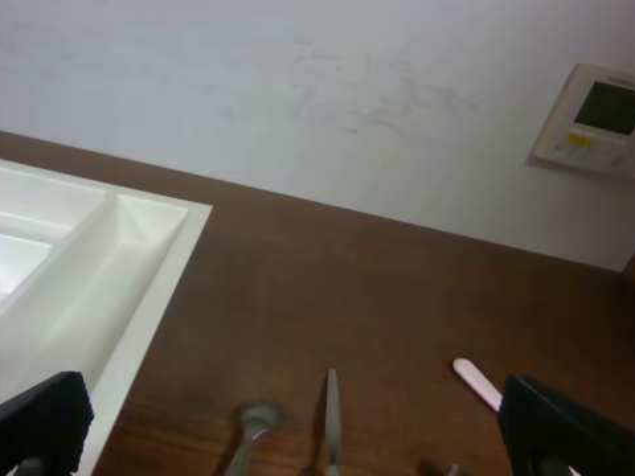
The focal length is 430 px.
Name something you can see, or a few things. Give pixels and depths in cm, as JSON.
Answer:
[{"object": "small spoons", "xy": [252, 430], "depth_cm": 28.1}, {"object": "wall thermostat", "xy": [605, 119], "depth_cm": 58.2}]

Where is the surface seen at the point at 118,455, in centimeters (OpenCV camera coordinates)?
(-11.6, 12.7, 24.2)

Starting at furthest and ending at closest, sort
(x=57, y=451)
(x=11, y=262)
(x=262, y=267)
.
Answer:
1. (x=262, y=267)
2. (x=11, y=262)
3. (x=57, y=451)

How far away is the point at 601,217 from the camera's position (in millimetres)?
662

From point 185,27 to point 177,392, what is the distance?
1.481 feet

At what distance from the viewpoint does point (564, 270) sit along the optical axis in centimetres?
65.2

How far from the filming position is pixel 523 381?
8.9 cm

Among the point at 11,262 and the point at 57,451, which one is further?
the point at 11,262

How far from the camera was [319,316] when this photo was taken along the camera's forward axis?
40.2 centimetres

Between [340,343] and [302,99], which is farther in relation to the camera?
[302,99]

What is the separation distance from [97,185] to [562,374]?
19.29 inches

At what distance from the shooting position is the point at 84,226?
351 mm

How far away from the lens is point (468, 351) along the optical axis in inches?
16.44

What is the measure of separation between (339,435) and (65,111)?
556mm

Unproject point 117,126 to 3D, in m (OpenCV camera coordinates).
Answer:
(-0.283, -0.158, 0.586)

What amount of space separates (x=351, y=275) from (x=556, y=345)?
0.227 metres

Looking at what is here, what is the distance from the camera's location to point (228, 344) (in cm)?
34.0

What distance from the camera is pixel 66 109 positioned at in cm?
57.1
